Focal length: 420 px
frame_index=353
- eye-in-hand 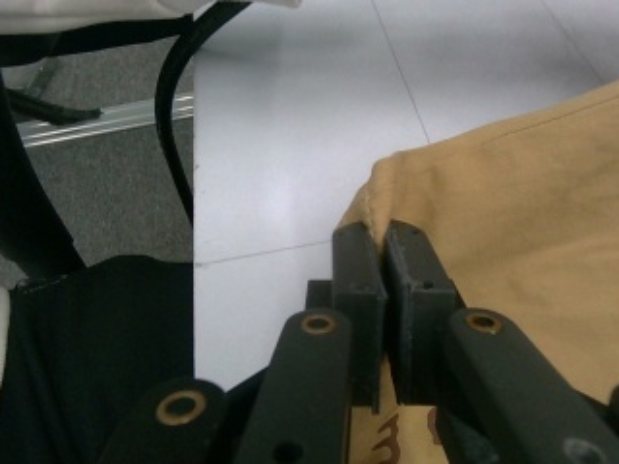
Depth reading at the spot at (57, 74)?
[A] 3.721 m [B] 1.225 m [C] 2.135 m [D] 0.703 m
B
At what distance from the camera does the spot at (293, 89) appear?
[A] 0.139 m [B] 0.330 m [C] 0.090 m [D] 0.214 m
D
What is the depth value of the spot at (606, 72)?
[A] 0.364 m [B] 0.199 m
B
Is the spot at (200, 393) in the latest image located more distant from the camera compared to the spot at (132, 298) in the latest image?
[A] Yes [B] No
B
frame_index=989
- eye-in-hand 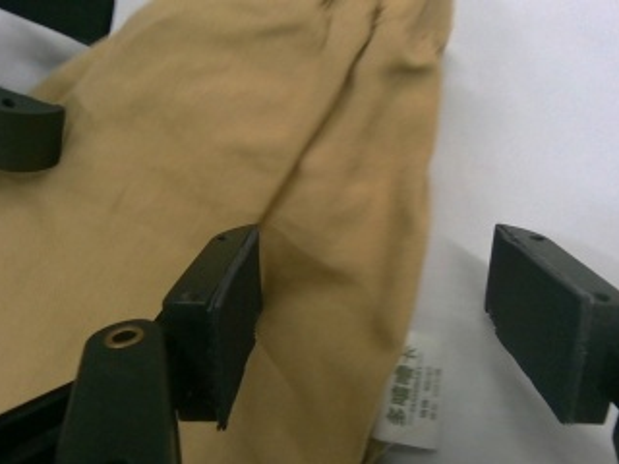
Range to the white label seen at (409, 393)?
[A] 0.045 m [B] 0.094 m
B
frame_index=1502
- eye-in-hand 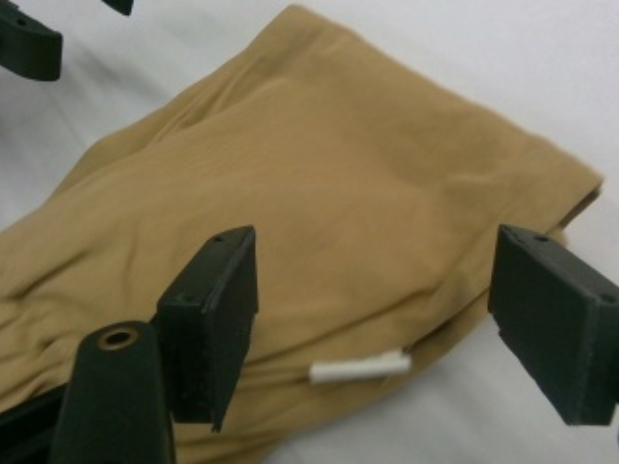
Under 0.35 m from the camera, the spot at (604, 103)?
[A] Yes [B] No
A
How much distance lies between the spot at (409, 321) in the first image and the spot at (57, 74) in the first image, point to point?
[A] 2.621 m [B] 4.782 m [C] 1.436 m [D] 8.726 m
C
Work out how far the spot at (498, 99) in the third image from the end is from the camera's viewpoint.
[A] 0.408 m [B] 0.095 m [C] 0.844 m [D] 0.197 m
D
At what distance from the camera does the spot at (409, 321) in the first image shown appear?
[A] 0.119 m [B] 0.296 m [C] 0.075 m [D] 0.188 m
C
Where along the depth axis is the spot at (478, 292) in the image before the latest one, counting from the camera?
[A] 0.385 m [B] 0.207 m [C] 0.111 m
C
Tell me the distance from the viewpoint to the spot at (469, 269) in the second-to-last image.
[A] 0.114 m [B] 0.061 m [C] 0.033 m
A
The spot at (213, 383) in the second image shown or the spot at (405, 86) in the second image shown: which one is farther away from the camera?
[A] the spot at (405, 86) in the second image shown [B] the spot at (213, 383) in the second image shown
A
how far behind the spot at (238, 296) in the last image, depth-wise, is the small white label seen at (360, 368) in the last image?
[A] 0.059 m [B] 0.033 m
B
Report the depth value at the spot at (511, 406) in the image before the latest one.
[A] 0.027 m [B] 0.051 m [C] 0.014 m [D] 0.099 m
D
